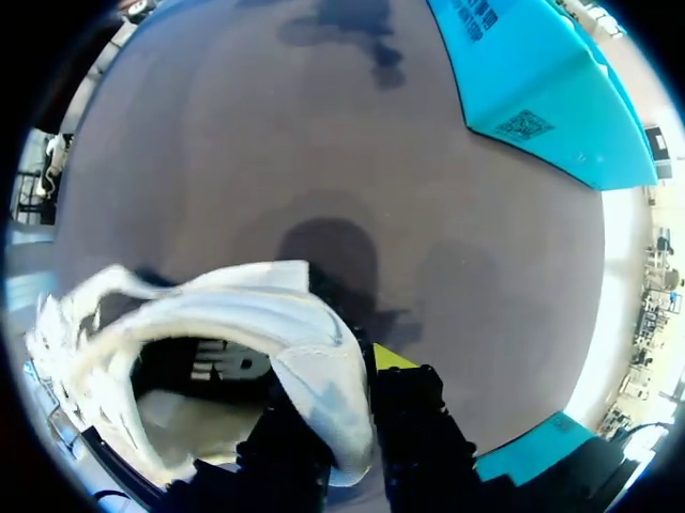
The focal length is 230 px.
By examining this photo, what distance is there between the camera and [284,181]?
14.6 cm

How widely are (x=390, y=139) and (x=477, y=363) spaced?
0.697 ft

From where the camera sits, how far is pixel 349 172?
151mm

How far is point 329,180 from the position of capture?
15.0 centimetres

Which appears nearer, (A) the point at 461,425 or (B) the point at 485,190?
(B) the point at 485,190

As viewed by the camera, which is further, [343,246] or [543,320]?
[543,320]

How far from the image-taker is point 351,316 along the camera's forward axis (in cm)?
15.9

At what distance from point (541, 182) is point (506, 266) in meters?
0.112

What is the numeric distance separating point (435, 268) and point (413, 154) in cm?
9.0

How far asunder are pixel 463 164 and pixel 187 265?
0.239 metres

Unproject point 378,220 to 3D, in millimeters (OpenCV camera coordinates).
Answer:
(15, -30, 156)

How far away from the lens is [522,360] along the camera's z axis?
188 millimetres

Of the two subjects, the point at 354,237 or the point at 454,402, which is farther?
the point at 454,402

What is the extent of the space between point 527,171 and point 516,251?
8.8 centimetres

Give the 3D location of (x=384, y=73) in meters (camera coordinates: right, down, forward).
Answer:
(0.024, -0.169, 0.146)

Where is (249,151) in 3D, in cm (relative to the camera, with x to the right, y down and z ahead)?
(-8.1, -8.4, 14.0)

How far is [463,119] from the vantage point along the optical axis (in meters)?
0.158

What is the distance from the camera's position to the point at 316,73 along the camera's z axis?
0.459ft

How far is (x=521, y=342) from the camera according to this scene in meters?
0.184

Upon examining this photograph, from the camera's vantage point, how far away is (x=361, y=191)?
0.153 m

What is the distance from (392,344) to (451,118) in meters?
0.199
